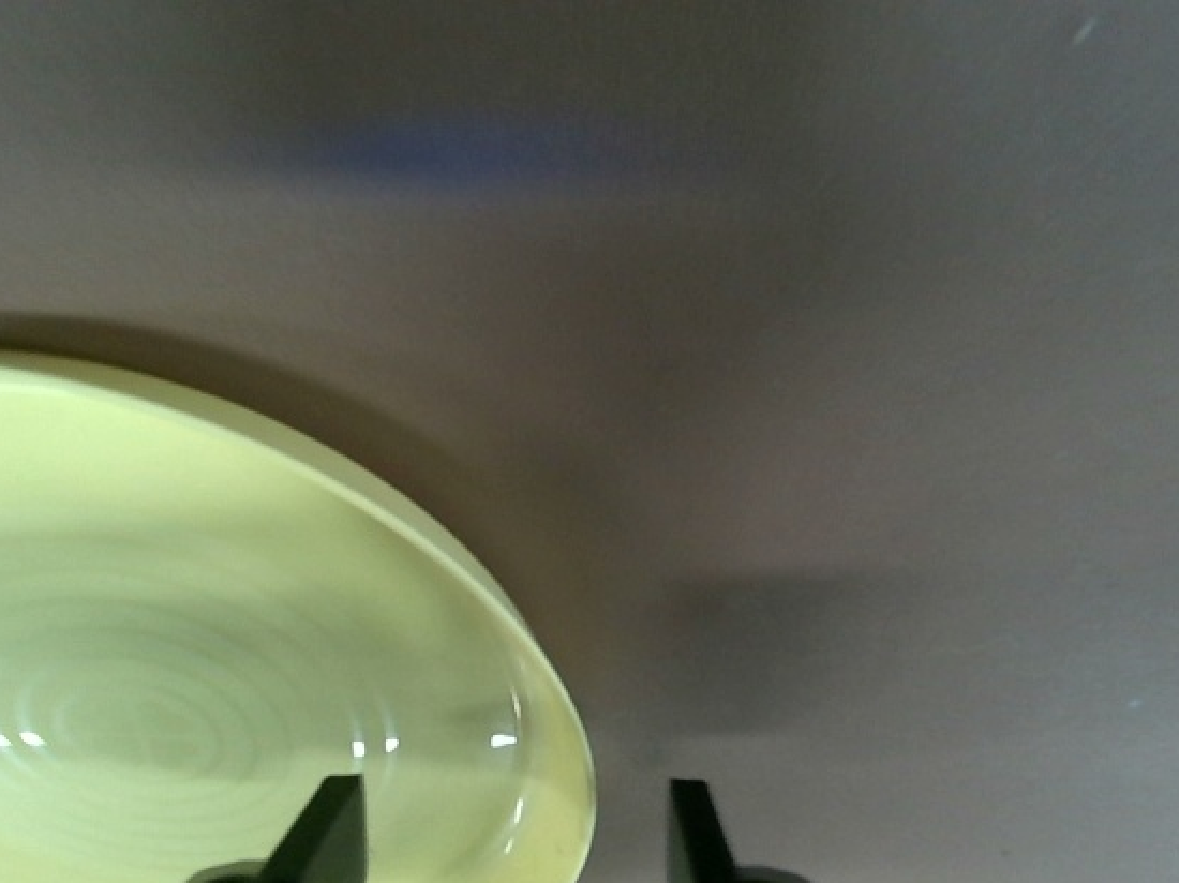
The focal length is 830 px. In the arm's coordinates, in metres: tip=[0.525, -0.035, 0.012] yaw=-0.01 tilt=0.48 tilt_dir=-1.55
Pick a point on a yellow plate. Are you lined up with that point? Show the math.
Yellow plate: at (163, 616)
Where the gripper would land: (522, 773)
Error right in the image ≈ -0.062 m
Error up in the image ≈ 0.044 m
Image right, in the arm's axes = (cos(yaw), sin(yaw)) = (cos(-0.01), sin(-0.01)) = (1.000, -0.010)
Image up, in the arm's axes = (-sin(yaw), cos(yaw)) = (0.010, 1.000)
Move = error right × image right + error up × image up = -0.062 × (1.000, -0.010) + 0.044 × (0.010, 1.000) = (-0.062, 0.045) m
New position = tip + move = (0.525, -0.035) + (-0.062, 0.045) = (0.463, 0.010) m
Distance to move = √((-0.062)² + 0.045²) = 0.077 m
Lined up (within 0.02 m)? 0.077 ≥ 0.02, so no
